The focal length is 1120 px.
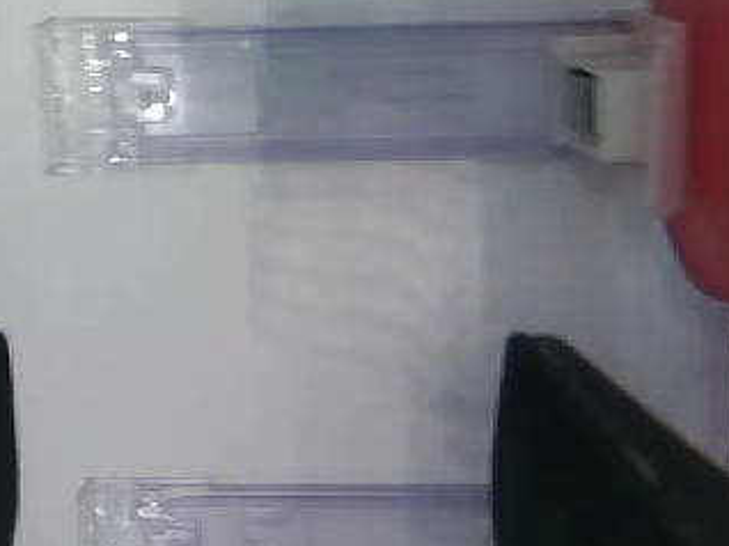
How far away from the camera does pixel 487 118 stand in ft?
0.94

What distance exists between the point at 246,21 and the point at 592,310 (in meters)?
0.12

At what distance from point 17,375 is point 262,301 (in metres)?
0.07

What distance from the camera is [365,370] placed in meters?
0.31

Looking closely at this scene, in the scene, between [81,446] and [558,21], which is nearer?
[558,21]

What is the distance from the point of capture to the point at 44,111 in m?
0.28

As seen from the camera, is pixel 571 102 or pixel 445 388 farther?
pixel 445 388

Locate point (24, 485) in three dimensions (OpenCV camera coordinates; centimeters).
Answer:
(-9.4, 5.8, 31.3)

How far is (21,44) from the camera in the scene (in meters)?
0.27

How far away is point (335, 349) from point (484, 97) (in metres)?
0.08

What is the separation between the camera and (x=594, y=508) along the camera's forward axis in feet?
0.32

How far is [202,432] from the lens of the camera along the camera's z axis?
0.31 metres

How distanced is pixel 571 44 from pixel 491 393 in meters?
0.10

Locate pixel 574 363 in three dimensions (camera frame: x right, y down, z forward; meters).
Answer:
(0.020, 0.008, 0.114)

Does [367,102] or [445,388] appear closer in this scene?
[367,102]

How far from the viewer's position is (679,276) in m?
0.30

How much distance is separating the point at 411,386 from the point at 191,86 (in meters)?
0.10

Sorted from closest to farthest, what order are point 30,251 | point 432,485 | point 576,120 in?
point 576,120 < point 30,251 < point 432,485

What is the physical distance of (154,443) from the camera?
0.31 metres

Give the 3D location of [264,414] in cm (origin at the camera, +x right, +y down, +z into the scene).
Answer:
(-2.7, 3.8, 31.1)

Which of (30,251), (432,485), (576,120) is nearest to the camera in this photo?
(576,120)

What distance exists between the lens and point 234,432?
31.2 cm

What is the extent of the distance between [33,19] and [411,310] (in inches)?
4.87
